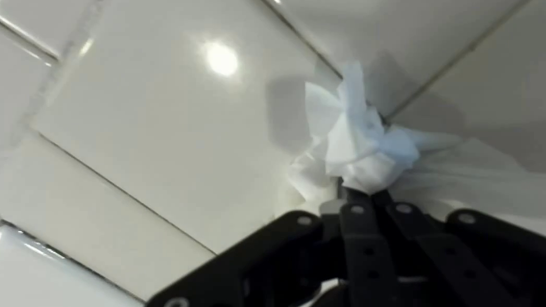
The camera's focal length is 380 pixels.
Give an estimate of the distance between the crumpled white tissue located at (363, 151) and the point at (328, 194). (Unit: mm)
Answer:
30 mm or so.
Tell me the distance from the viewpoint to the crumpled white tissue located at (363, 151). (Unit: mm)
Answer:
The depth is 142 mm.
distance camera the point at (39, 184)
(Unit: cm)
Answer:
Around 19.0 cm.
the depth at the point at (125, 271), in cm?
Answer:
Close to 21.6 cm.
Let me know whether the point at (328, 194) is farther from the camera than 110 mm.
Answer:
Yep
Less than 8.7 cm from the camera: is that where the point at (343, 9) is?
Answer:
Nope
